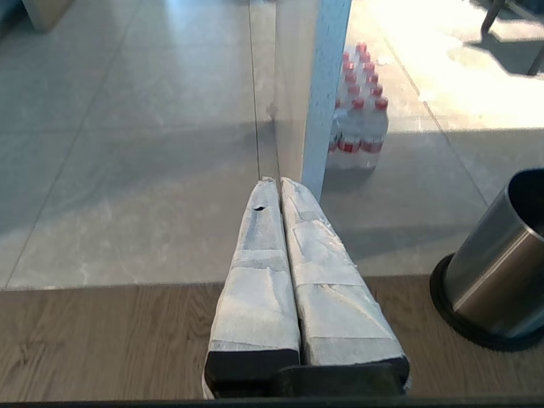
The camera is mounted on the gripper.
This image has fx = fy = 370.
please estimate depth for the wooden floor @ x=52, y=334
a) 74.8 cm
b) 142.0 cm
a) 74.8 cm
What is the distance between the camera and point x=363, y=26?
a) 183.4 cm
b) 94.8 cm
a) 183.4 cm
Say the depth of point x=302, y=69.
a) 117.7 cm
b) 56.7 cm
c) 27.3 cm
d) 13.2 cm
b) 56.7 cm
Depth reading at point x=205, y=299?
a) 82.2 cm
b) 136.9 cm
a) 82.2 cm
Would you say point x=229, y=189 lies more than 150 cm from where the camera is?
a) No
b) Yes
a) No
